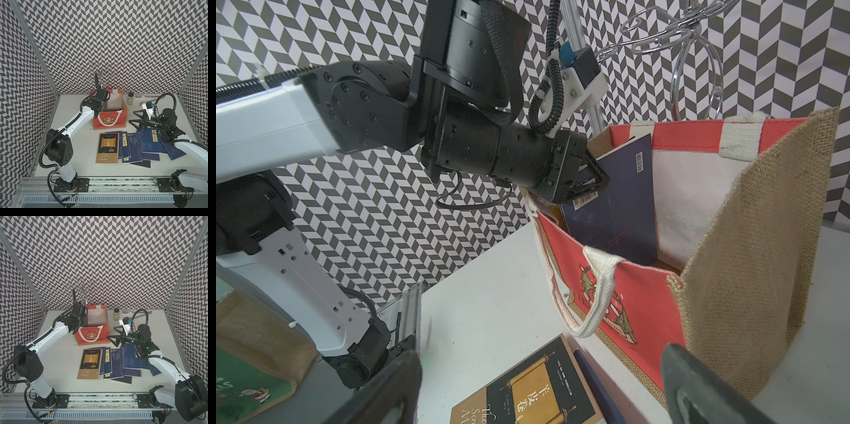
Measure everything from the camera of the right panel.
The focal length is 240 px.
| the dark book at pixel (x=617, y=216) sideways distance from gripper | right 13.2 cm |
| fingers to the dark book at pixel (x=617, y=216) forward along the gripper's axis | 24.7 cm |
